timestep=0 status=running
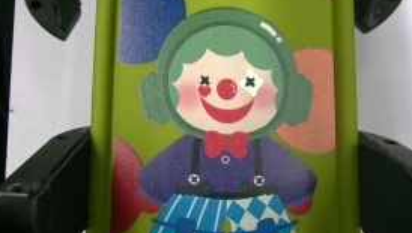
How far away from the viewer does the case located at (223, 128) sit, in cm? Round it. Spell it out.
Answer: eight centimetres
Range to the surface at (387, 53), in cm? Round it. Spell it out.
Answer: twenty centimetres
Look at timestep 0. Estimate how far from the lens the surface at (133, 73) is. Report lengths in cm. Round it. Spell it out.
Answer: eight centimetres
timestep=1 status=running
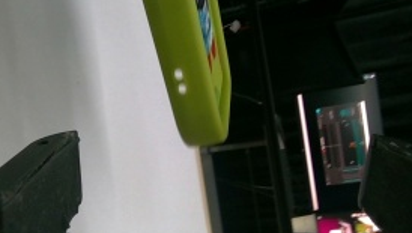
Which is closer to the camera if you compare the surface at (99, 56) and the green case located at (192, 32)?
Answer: the green case located at (192, 32)
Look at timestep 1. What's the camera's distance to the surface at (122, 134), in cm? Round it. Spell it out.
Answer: twenty-seven centimetres
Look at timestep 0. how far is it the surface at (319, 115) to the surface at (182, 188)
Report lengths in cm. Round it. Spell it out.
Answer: four centimetres
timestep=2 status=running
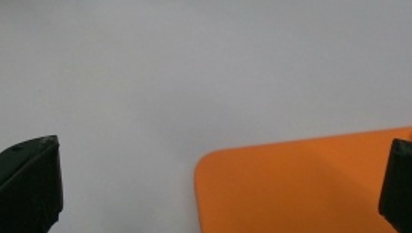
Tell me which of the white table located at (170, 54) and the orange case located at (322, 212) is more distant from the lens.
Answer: the white table
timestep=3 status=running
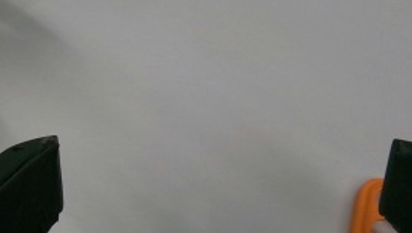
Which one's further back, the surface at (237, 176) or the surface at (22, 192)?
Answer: the surface at (237, 176)
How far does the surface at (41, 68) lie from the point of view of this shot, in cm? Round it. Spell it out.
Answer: twenty-six centimetres
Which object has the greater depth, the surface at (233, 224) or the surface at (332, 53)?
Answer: the surface at (332, 53)
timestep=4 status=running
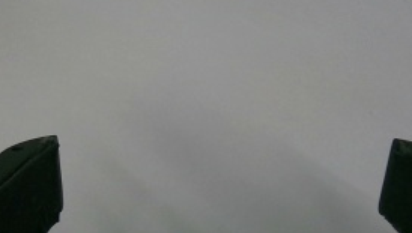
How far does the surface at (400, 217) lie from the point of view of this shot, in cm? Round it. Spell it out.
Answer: nine centimetres
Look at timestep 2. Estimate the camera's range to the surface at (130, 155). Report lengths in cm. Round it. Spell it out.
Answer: seventeen centimetres
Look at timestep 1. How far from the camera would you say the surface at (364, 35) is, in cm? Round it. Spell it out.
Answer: two hundred thirty-four centimetres
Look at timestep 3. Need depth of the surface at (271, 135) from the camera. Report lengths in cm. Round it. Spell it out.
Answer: twenty-two centimetres
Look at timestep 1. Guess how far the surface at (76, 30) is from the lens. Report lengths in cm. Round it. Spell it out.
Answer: twenty-three centimetres
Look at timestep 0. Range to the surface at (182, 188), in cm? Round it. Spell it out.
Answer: eight centimetres
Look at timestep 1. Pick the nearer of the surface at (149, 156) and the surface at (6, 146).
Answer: the surface at (6, 146)
